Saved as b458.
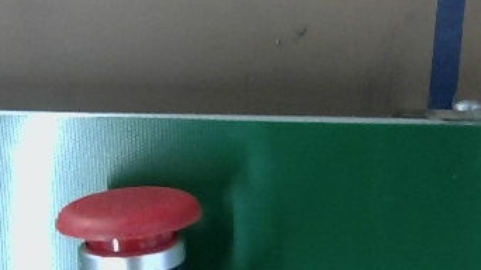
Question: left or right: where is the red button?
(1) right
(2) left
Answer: 2

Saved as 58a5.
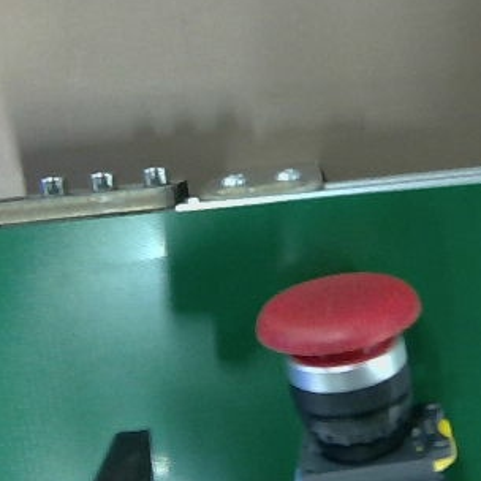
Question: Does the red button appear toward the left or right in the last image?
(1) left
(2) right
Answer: 2

